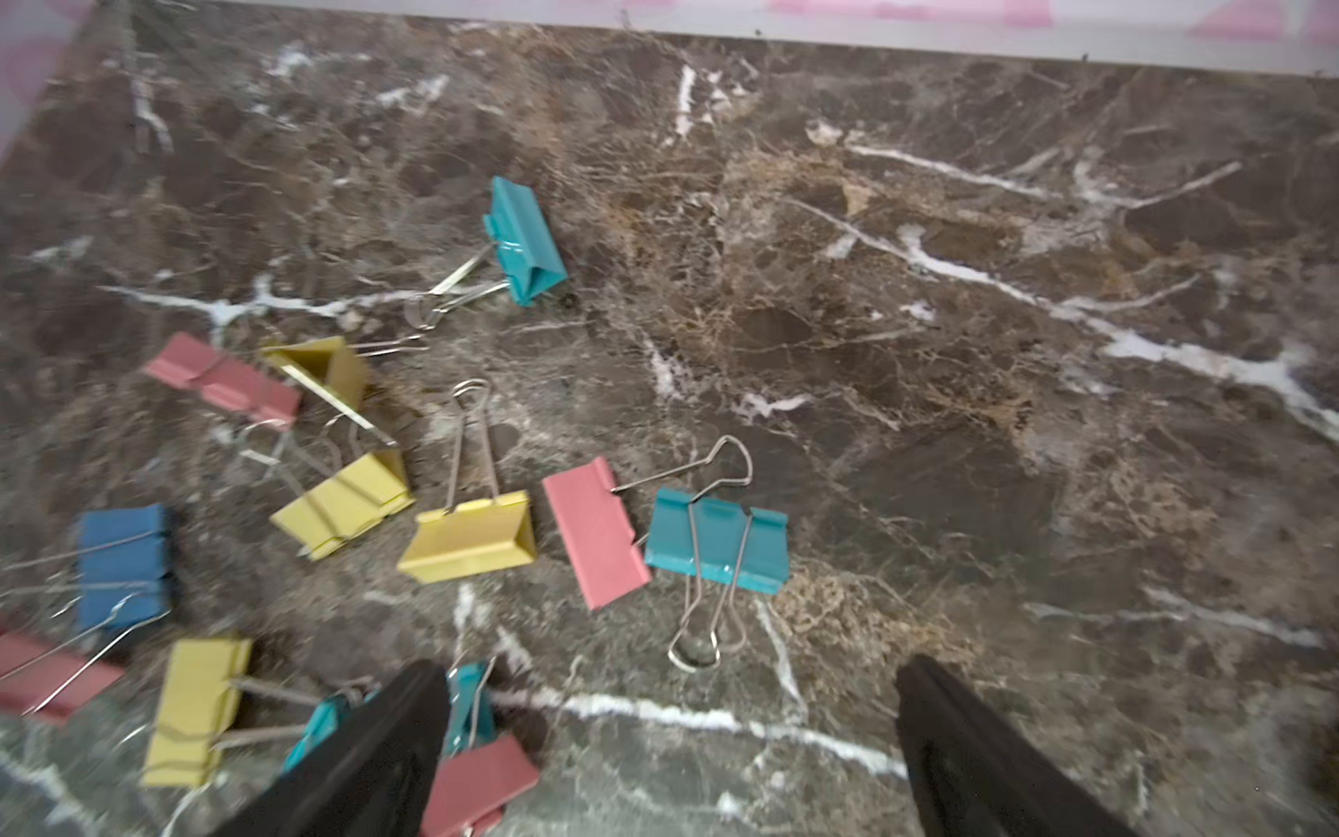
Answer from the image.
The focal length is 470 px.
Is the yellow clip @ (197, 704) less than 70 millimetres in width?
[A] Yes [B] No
A
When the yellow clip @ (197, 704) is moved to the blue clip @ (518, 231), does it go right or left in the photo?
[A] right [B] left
A
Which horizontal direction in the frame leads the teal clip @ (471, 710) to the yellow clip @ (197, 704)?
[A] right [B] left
B
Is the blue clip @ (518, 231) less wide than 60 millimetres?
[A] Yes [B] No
A
